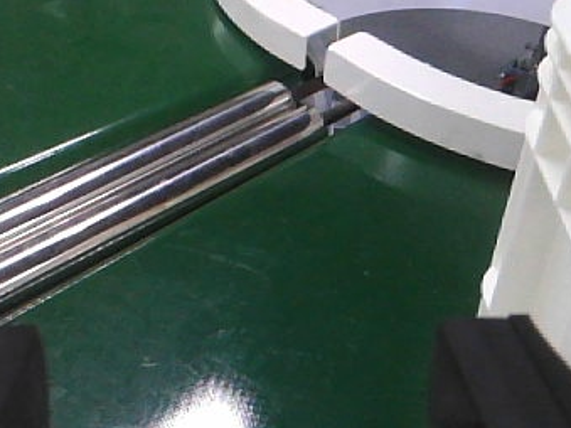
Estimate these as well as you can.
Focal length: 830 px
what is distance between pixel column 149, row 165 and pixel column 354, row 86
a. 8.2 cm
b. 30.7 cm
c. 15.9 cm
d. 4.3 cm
c. 15.9 cm
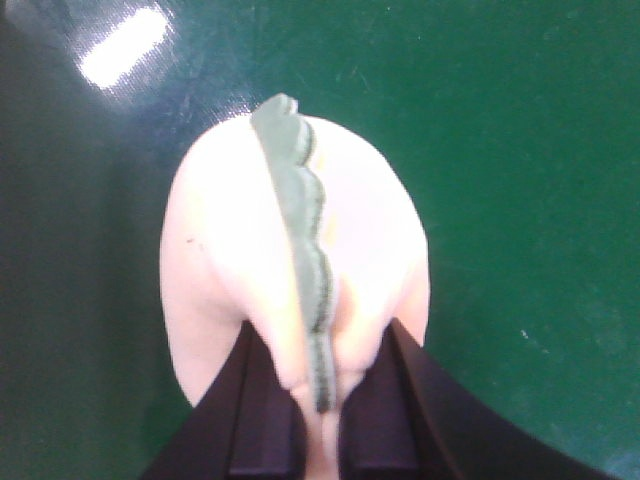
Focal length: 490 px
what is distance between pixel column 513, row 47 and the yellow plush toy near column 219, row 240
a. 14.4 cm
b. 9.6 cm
a. 14.4 cm
